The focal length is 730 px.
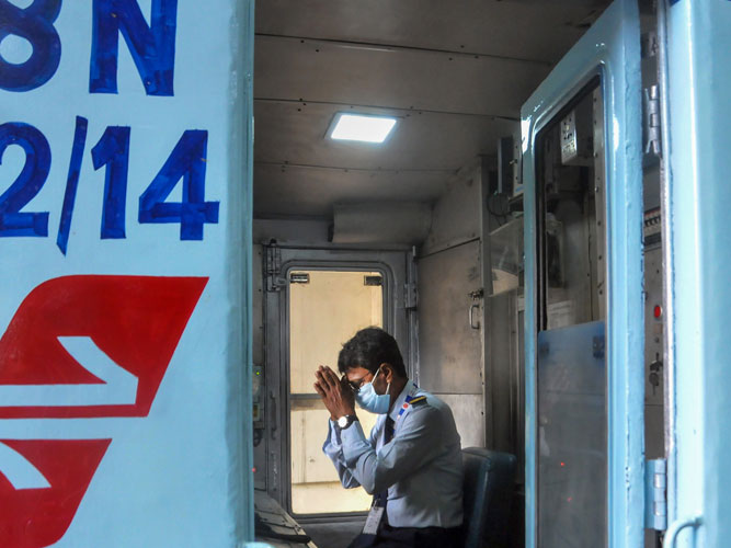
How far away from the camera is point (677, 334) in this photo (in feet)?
4.97

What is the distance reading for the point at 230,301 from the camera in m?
1.31

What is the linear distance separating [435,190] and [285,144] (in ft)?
4.24

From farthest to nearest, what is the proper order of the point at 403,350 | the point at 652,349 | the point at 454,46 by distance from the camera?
1. the point at 403,350
2. the point at 454,46
3. the point at 652,349

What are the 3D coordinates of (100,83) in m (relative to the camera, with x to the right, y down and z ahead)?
(-0.48, -0.34, 1.32)

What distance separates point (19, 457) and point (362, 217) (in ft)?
14.1

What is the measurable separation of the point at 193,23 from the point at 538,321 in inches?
53.9

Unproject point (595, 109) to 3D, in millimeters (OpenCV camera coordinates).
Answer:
(658, -471, 2095)

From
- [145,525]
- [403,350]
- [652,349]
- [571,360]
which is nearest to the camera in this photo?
[145,525]

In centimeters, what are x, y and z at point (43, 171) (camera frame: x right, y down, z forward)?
(-56, -18, 128)

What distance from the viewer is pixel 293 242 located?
5.55 meters

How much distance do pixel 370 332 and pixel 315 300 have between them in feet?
9.28

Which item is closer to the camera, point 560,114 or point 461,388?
point 560,114

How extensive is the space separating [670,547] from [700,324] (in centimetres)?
45

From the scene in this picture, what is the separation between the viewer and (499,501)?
359 centimetres

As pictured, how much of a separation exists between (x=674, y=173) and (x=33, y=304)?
4.19 feet

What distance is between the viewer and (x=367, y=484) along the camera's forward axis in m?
3.17

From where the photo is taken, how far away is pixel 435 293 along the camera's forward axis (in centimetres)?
531

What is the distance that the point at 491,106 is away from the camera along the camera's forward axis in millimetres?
3880

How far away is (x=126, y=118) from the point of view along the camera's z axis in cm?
132

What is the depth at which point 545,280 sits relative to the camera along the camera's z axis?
90.2 inches

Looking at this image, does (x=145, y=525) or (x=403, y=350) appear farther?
(x=403, y=350)

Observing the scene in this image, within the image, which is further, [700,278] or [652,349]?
[652,349]
